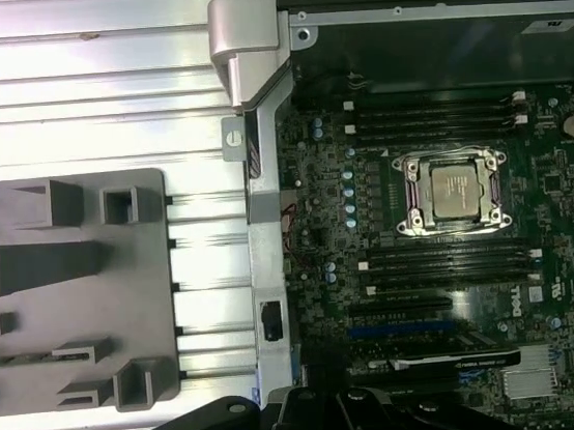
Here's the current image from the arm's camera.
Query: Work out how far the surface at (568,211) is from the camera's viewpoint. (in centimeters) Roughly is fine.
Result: About 36 cm
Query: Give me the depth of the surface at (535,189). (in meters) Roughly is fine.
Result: About 0.36 m
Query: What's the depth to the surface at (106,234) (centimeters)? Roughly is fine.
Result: About 37 cm
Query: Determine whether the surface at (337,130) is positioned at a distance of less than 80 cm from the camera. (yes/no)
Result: Yes
